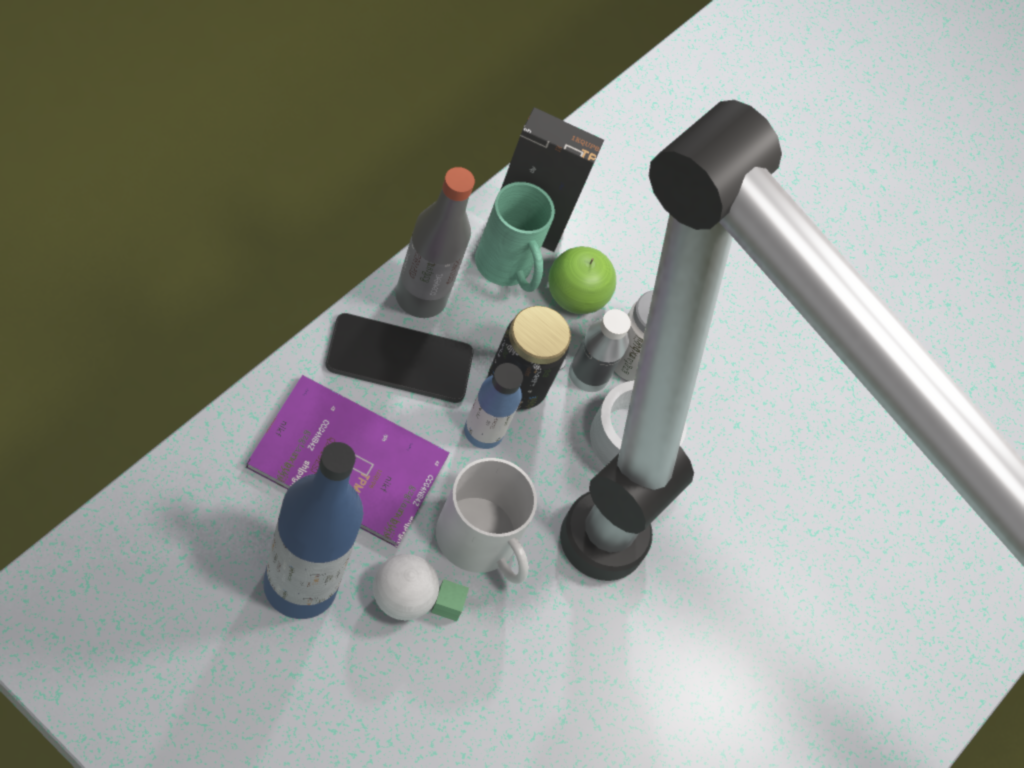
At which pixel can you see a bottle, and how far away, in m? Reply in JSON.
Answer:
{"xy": [494, 407], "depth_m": 1.832}

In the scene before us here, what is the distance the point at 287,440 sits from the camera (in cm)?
185.3

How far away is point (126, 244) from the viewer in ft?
9.77

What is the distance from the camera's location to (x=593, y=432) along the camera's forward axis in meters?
1.93

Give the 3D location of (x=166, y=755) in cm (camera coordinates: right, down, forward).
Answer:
(-33.0, 35.5, 168.3)

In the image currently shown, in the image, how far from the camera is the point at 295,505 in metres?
1.61

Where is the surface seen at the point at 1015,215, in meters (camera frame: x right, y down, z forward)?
(0.638, -0.213, 2.231)

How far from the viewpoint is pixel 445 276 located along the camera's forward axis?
6.230ft

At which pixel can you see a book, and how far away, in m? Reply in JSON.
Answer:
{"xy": [378, 447], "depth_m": 1.872}

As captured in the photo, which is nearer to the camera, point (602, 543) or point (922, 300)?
point (602, 543)

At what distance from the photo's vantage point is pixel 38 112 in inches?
120.56

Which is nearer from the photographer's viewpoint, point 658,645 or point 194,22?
point 658,645

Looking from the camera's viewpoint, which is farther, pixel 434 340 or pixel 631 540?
pixel 434 340

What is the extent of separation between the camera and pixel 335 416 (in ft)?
6.16

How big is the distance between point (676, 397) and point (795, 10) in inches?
35.67

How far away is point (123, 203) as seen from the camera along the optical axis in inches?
118.63

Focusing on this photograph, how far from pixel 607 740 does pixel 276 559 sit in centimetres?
38.8

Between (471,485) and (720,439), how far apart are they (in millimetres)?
312

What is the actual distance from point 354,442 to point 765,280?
55.5 centimetres
